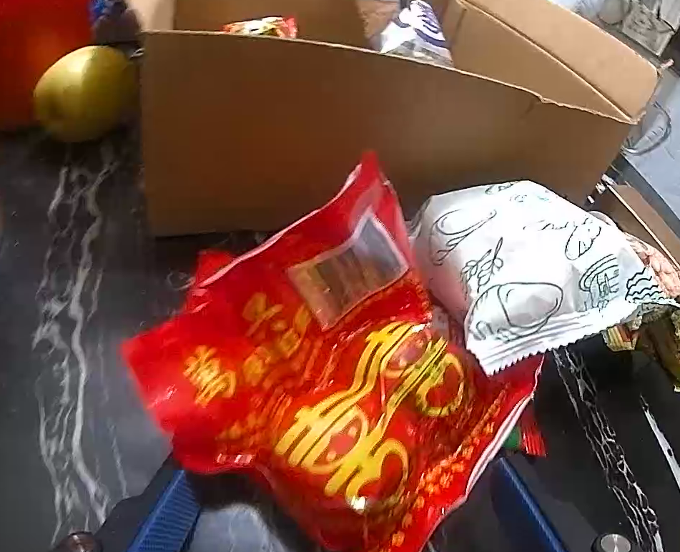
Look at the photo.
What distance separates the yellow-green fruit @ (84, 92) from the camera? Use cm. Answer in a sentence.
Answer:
Measured from the camera, the yellow-green fruit @ (84, 92) is 17.7 cm away.
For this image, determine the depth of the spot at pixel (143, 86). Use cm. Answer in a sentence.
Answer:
Seen from the camera, the spot at pixel (143, 86) lies at a depth of 12.3 cm.
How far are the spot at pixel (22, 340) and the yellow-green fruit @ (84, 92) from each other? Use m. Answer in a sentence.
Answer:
Going straight from the spot at pixel (22, 340) to the yellow-green fruit @ (84, 92) covers 0.125 m.
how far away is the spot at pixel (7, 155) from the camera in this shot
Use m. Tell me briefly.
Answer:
The depth of the spot at pixel (7, 155) is 0.191 m.
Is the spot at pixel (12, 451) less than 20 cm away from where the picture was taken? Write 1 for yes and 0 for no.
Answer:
1
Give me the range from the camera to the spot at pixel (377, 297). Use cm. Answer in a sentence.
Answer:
The distance from the camera to the spot at pixel (377, 297) is 11.9 cm.
